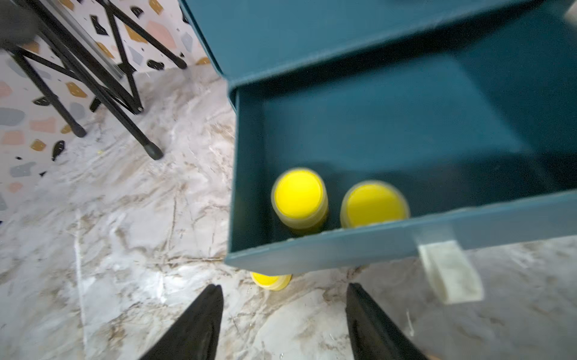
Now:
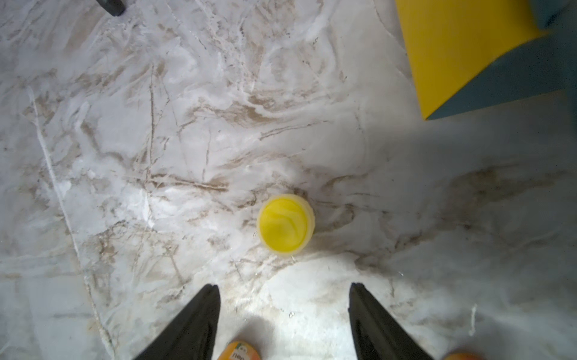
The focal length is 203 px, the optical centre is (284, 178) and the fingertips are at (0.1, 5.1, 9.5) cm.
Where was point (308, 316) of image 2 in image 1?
[295, 353]
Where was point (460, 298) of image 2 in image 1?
[397, 306]
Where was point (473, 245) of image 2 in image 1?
[392, 266]
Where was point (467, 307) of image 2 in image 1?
[403, 312]
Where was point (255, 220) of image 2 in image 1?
[249, 278]
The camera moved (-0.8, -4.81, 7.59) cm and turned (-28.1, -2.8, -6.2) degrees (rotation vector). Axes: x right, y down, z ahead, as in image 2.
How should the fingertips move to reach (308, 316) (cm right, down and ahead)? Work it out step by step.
In image 1: (295, 353)
Lens distortion: small
With the camera's turn undone = (295, 353) rotated by (28.1, 2.8, 6.2) degrees = (291, 224)
Shift in y = 224 - 316 = -92 px
Pixels from centre = 224 - 178 = 46 px
Depth = (focal length * move down - pixels from centre * move ahead) / shift = (203 * (-4.81) - 46 * 7.59) / (-92) = (-976.43 - 349.14) / (-92) = -1325.57 / (-92) = 14.4 cm
Right of the camera: about 1.7 cm
Down from the camera: about 9.2 cm
Offset = (right, down, depth) - fingertips = (1.7, 9.2, 14.4) - (0.1, 5.1, 9.5) = (1.6, 4.1, 4.9) cm
Is that point where the fingertips would close? no
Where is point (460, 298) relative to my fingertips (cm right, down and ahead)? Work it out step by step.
In image 1: (397, 306)
Lens distortion: small
With the camera's turn undone = (397, 306) rotated by (28.1, 2.8, 6.2) degrees = (383, 204)
Shift in y = 204 - 298 = -94 px
Pixels from centre = 204 - 178 = 26 px
Depth = (focal length * move down - pixels from centre * move ahead) / shift = (203 * (-4.81) - 26 * 7.59) / (-94) = (-976.43 - 197.34) / (-94) = -1173.77 / (-94) = 12.5 cm
Right of the camera: about 10.9 cm
Down from the camera: about 7.0 cm
Offset = (right, down, depth) - fingertips = (10.9, 7.0, 12.5) - (0.1, 5.1, 9.5) = (10.8, 1.9, 3.0) cm
Is that point where the fingertips would close? no
